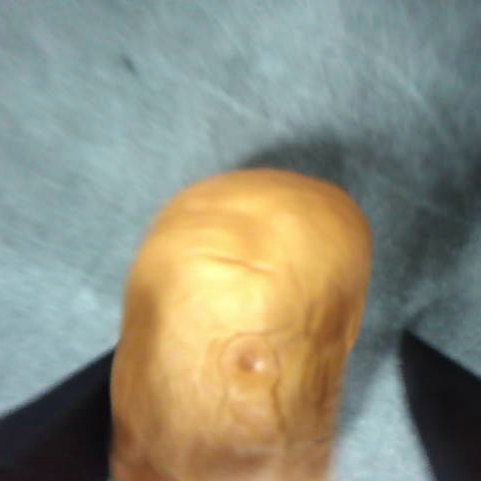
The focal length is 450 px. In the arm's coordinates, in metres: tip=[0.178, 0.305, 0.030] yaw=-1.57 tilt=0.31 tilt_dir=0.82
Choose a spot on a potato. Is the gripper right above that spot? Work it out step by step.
Potato: at (244, 332)
Going straight down, the gripper lands at: (274, 347)
Offset right in the image ≈ 0.004 m
Offset up in the image ≈ 0.021 m
Image right, in the arm's axes = (cos(yaw), sin(yaw)) = (cos(-1.57), sin(-1.57)) = (0.001, -1.000)
Image up, in the arm's axes = (-sin(yaw), cos(yaw)) = (1.000, 0.001)
Move = offset right × image right + offset up × image up = 0.004 × (0.001, -1.000) + 0.021 × (1.000, 0.001) = (0.021, -0.004) m
New position = tip + move = (0.178, 0.305) + (0.021, -0.004) = (0.199, 0.301) m
Length of the move = √(0.021² + (-0.004)²) = 0.021 m
Lined up (within 0.02 m)? 0.021 ≥ 0.02, so no
